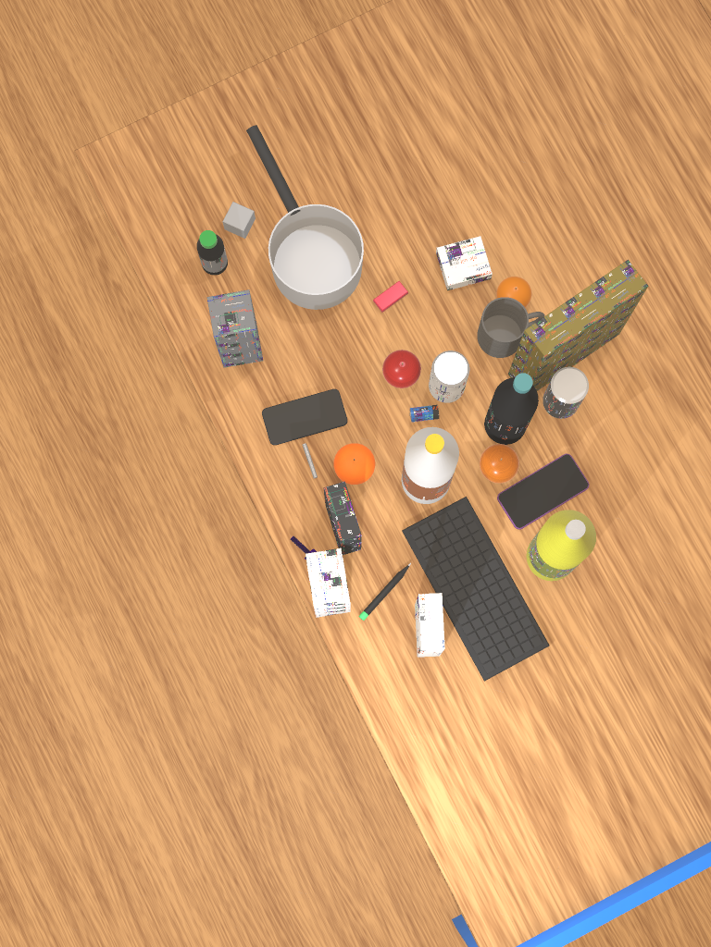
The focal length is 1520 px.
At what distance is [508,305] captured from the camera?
2712 millimetres

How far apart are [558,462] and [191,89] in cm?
157.5

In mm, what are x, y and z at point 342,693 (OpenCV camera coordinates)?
(-30, 499, 3448)

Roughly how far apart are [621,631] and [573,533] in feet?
1.174

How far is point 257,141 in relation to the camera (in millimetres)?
2715

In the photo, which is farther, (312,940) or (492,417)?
(312,940)

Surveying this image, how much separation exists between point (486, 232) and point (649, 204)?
30.8 cm

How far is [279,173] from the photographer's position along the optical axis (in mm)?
2718

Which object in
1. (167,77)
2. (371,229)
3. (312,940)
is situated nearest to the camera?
(371,229)

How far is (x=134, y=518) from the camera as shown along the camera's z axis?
3526 millimetres

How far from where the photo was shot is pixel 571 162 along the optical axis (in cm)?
283.5

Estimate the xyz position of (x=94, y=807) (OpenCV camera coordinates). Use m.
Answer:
(-0.583, 0.749, 3.399)

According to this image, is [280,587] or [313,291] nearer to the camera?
[313,291]

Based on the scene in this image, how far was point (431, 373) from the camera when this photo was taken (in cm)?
264.1

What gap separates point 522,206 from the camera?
2.818 meters

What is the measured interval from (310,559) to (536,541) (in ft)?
1.244

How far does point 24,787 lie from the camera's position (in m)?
3.408
